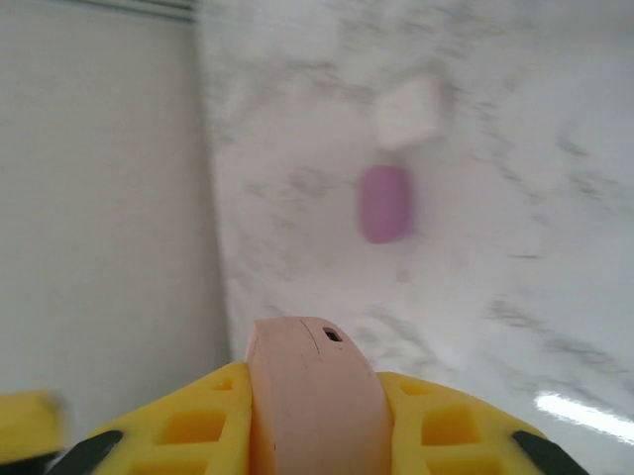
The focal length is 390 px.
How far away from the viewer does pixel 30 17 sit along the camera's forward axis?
1.996 feet

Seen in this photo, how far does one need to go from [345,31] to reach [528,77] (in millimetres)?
182

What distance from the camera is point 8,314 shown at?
1.934 ft

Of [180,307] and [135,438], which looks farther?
[180,307]

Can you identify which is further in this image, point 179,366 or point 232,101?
point 179,366

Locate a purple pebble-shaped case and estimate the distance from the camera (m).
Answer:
[383,203], 0.283 m

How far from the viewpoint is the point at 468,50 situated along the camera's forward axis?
9.38 inches

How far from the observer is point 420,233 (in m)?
0.290

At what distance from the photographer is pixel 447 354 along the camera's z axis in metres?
0.282

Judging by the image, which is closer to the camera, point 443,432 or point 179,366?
point 443,432

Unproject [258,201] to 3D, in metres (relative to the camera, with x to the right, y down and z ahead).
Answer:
(-0.082, -0.054, 0.540)

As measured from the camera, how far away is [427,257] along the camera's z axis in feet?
0.943

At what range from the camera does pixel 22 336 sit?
23.55 inches

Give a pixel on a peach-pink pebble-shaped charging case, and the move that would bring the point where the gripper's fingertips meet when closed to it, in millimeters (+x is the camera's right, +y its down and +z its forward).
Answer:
(309, 368), offset (-2, -11, -17)

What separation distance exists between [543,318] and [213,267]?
0.635m

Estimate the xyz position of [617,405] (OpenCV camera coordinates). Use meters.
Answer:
(0.148, 0.082, 0.192)

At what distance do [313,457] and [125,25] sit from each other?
2.677 feet

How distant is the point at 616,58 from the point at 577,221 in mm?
76

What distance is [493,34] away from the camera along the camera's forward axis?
0.223m
